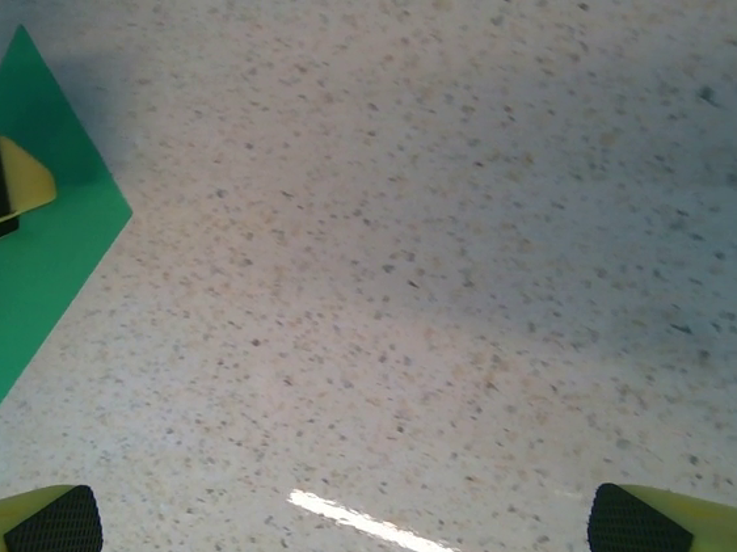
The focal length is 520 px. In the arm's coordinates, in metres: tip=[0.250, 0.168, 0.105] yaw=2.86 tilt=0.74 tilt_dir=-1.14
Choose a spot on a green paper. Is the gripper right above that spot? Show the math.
Green paper: at (9, 289)
Going straight down, the gripper lands at: (487, 437)
Error right in the picture ≈ -0.313 m
Error up in the picture ≈ 0.075 m
Picture right, in the arm's axes = (cos(yaw), sin(yaw)) = (cos(2.86), sin(2.86)) = (-0.961, 0.278)
Picture up, in the arm's axes = (-sin(yaw), cos(yaw)) = (-0.278, -0.961)
Move = error right × picture right + error up × picture up = -0.313 × (-0.961, 0.278) + 0.075 × (-0.278, -0.961) = (0.280, -0.159) m
Target = tip + move = (0.250, 0.168) + (0.280, -0.159) = (0.530, 0.009) m
Distance to move = √(0.280² + (-0.159)²) = 0.322 m
Lined up (within 0.02 m)? 0.322 ≥ 0.02, so no
